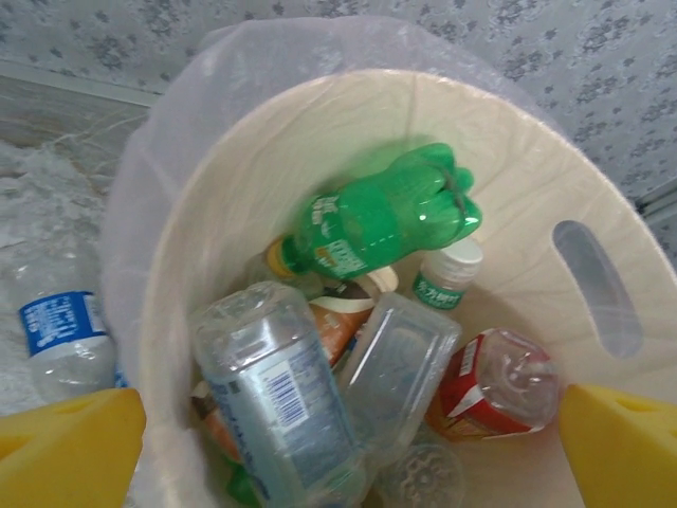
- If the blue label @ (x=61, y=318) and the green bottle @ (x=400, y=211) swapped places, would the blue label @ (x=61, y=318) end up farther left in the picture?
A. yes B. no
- B. no
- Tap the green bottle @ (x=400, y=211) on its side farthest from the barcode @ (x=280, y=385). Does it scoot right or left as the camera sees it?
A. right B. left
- B. left
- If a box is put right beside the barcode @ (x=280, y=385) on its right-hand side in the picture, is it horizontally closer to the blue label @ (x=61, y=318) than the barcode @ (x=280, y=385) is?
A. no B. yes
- A. no
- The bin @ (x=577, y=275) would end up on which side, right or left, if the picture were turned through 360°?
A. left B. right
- B. right
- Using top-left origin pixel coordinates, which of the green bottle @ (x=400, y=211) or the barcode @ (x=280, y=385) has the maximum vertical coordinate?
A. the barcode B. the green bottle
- A. the barcode
